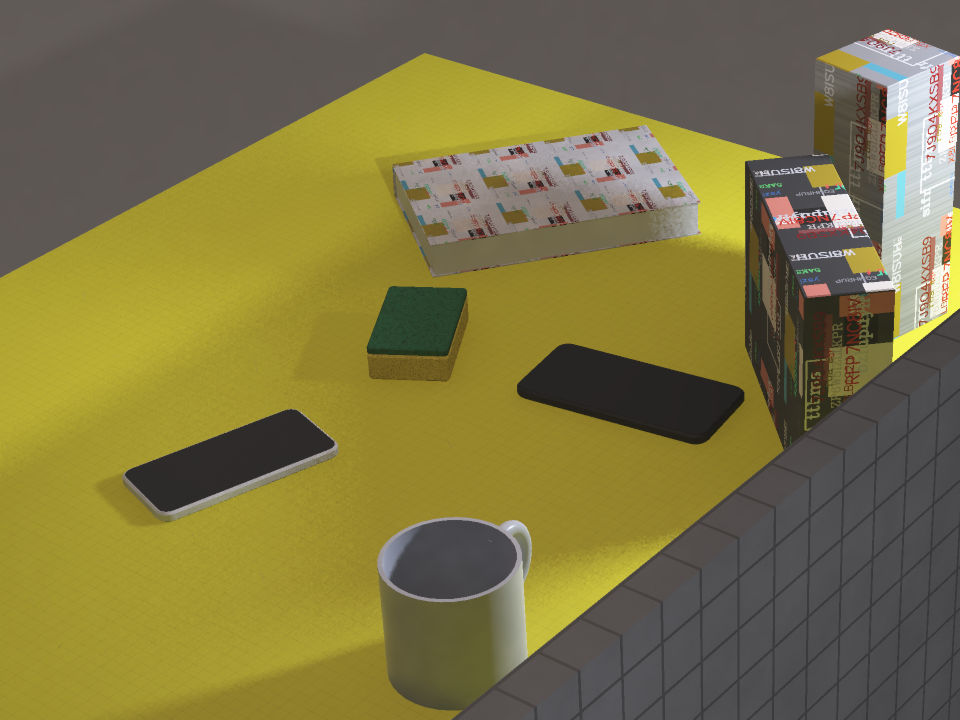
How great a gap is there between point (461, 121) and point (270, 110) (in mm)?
2251

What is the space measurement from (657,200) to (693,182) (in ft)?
0.320

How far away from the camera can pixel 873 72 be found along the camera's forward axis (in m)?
1.713

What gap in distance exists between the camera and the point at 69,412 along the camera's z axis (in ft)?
5.855

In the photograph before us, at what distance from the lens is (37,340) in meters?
1.879

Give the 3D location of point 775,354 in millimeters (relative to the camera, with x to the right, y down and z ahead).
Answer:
(206, -4, 1685)

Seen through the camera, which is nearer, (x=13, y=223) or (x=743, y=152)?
(x=743, y=152)

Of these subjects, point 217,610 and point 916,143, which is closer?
point 217,610

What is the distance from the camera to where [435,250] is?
1.920m

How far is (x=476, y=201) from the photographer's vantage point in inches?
77.77

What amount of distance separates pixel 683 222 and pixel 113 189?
2.330m

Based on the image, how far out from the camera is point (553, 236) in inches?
76.32

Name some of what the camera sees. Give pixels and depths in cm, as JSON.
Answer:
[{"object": "sponge", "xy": [418, 333], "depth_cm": 180.0}]

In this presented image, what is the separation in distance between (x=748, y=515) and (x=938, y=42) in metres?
3.658

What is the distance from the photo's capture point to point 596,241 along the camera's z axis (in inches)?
76.78

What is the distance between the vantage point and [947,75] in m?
1.728

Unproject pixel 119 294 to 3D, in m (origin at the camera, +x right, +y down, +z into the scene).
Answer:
(-0.288, -0.052, 1.935)

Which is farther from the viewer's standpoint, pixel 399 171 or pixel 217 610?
pixel 399 171
